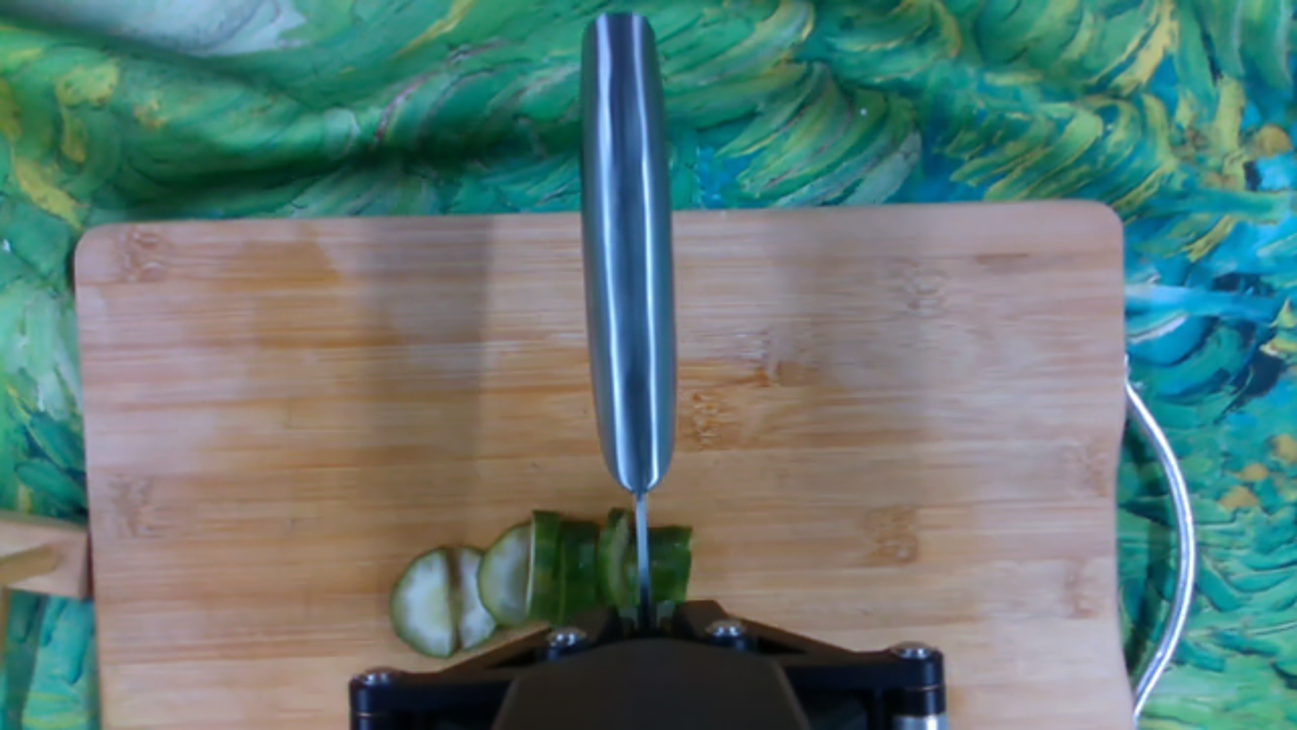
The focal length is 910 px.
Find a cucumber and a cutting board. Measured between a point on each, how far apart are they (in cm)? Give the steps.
Cucumber: at (507, 560), depth ~ 29.0 cm
Cutting board: at (339, 422), depth ~ 29.3 cm
Gap across the image ~ 6.9 cm
Depth gap = 29.3 - 29.0 = 0.3 cm
Distance = sqrt(gap across the image**2 + depth gap**2) = sqrt(6.9**2 + 0.3**2) = 6.9 cm
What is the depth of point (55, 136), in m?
0.28
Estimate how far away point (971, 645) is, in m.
0.30
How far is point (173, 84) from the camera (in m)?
0.27
